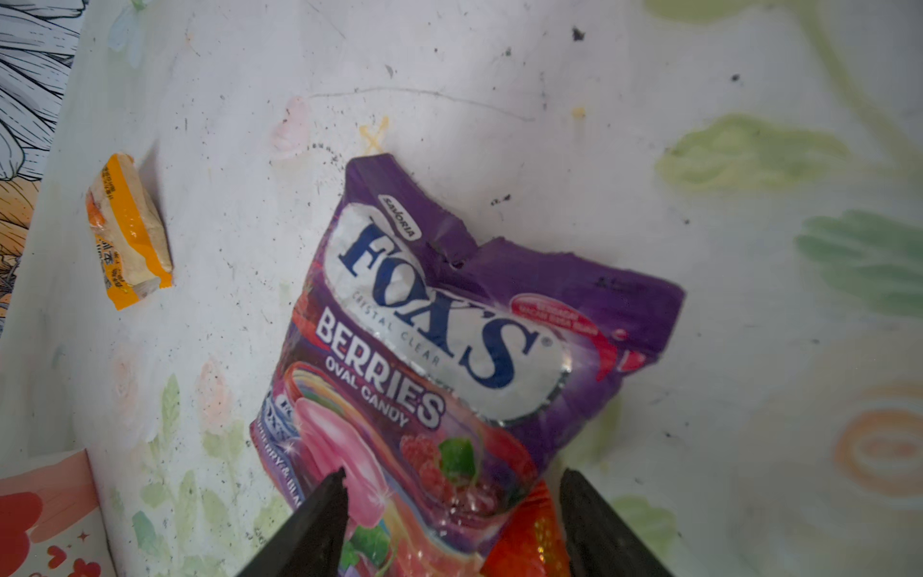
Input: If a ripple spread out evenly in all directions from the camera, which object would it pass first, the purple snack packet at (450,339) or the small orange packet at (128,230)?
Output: The purple snack packet.
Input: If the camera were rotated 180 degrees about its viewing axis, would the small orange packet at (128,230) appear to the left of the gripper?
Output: No.
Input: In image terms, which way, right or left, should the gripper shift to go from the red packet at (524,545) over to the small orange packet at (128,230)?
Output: Left.
